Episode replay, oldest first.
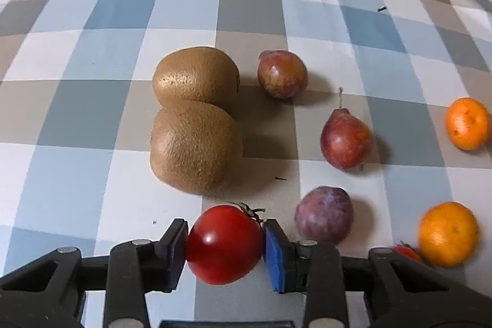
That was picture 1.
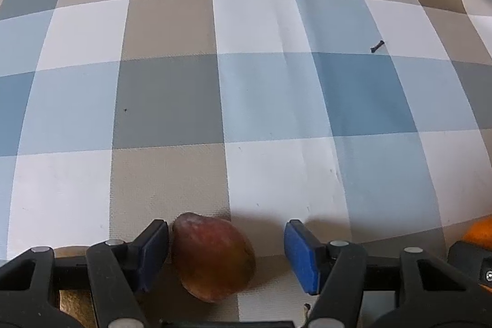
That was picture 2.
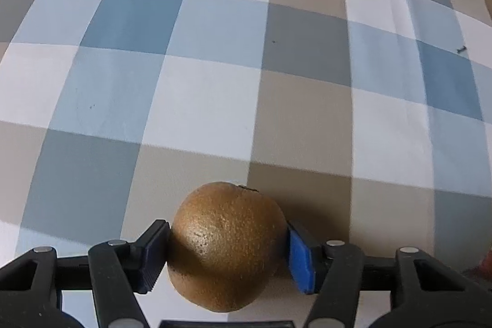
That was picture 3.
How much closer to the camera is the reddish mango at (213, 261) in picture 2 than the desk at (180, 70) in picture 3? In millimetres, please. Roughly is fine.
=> 81 millimeters
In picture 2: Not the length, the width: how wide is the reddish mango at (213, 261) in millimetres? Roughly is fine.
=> ~36 millimeters
